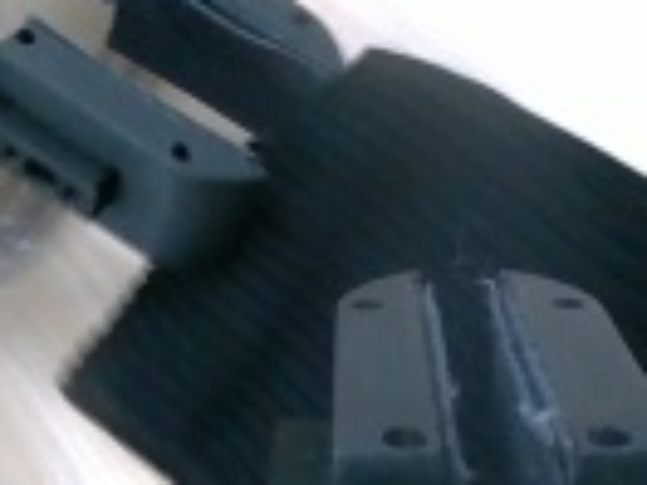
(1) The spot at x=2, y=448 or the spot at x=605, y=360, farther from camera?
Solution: the spot at x=2, y=448
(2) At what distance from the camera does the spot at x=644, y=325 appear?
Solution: Around 133 mm.
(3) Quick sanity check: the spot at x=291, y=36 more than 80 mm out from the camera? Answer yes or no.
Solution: Yes.
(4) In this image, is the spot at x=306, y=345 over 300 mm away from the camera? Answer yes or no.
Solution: No.
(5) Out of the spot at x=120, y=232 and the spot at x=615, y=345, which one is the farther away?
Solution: I think the spot at x=120, y=232.
